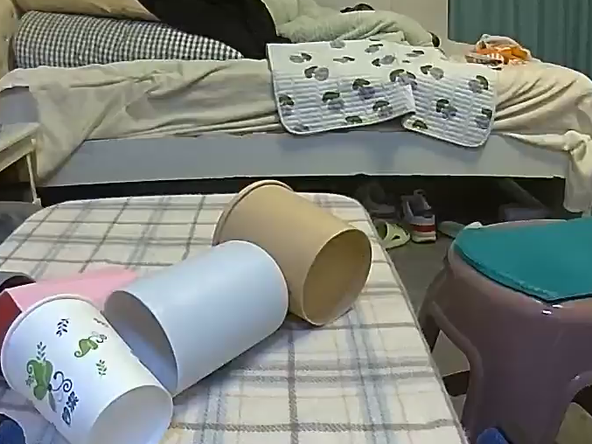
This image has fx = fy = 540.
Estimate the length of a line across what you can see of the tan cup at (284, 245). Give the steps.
Physical size ≈ 11.5 cm
Endpoints: (226, 209), (360, 292)
Size in pixels = sqrt((360 - 226)^2 + (292 - 209)^2) = 158 px
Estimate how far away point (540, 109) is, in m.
1.43
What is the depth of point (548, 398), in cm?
49.5
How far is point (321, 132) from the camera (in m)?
1.49
